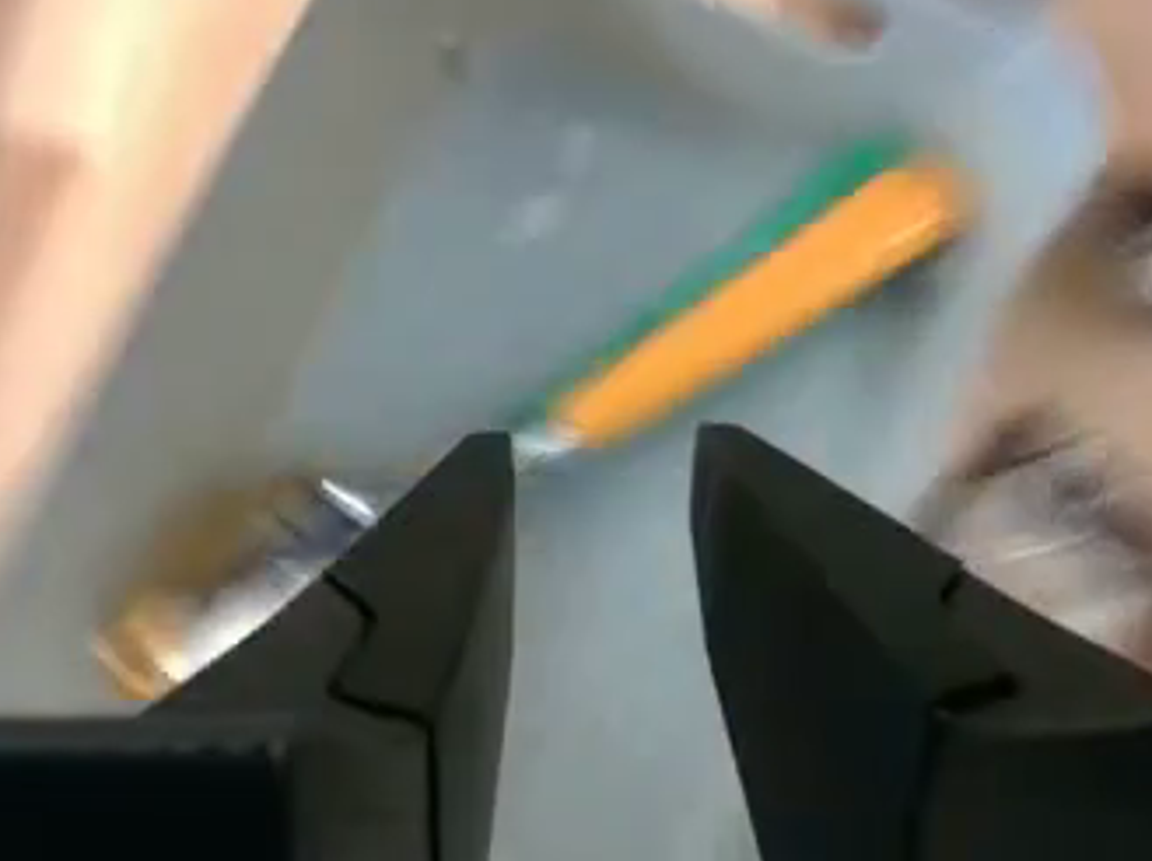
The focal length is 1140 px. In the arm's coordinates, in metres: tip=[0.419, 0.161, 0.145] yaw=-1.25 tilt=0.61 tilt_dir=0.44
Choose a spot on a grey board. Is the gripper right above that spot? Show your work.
Grey board: pixel (418, 194)
Going straight down, the gripper lands at: (606, 531)
Error right in the image ≈ -0.043 m
Error up in the image ≈ 0.081 m
Image right, in the arm's axes = (cos(yaw), sin(yaw)) = (cos(-1.25), sin(-1.25)) = (0.315, -0.949)
Image up, in the arm's axes = (-sin(yaw), cos(yaw)) = (0.949, 0.315)
Move = error right × image right + error up × image up = -0.043 × (0.315, -0.949) + 0.081 × (0.949, 0.315) = (0.063, 0.066) m
New position = tip + move = (0.419, 0.161) + (0.063, 0.066) = (0.482, 0.227) m
Length of the move = √(0.063² + 0.066²) = 0.091 m
Lined up (within 0.02 m)? 0.091 ≥ 0.02, so no
